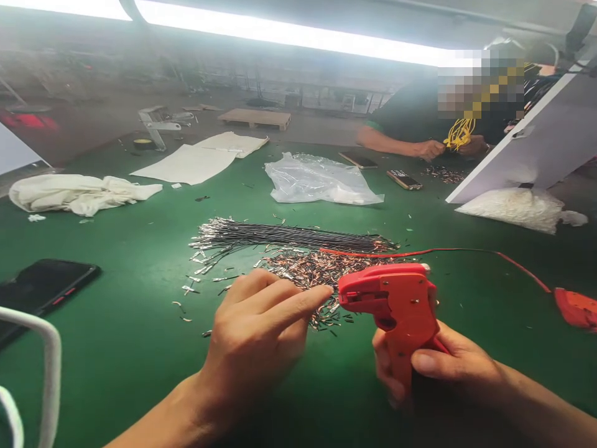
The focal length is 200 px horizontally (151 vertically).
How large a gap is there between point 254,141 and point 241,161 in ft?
0.62

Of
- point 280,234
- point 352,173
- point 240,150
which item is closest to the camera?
point 280,234

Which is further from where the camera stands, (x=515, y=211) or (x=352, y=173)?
(x=352, y=173)

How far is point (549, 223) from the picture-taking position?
369 mm

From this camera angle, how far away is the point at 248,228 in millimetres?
361

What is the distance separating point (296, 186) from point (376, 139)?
0.54 meters

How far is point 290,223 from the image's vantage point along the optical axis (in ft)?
1.27

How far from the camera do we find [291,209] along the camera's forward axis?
429 millimetres

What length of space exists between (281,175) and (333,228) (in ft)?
0.71

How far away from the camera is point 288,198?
43.6 centimetres

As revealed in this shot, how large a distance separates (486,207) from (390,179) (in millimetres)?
257

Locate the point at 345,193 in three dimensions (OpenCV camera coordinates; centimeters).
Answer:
(10.5, -9.1, 42.9)

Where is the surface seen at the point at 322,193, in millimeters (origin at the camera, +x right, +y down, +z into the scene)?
(59, -96, 462)

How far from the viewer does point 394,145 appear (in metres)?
0.71

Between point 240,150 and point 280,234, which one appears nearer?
point 280,234

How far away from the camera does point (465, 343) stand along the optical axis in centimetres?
14.9

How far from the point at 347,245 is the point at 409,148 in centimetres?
64.3

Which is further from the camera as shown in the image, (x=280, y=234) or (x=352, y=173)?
(x=352, y=173)

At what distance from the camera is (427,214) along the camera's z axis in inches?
17.08

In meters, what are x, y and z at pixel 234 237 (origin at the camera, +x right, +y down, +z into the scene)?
(-0.105, 0.029, 0.346)

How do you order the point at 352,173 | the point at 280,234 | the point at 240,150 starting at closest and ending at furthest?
the point at 280,234
the point at 352,173
the point at 240,150

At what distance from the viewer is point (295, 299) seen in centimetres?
13.6

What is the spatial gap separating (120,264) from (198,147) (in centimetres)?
54.0
